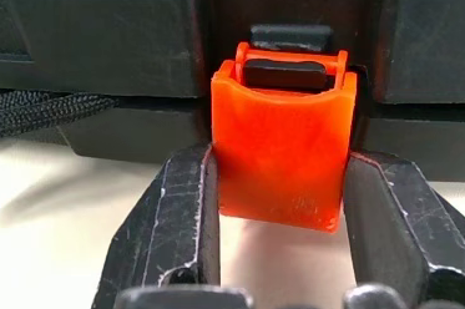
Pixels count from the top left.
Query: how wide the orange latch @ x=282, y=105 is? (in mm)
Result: 26 millimetres
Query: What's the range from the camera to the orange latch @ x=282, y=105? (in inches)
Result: 3.6 inches
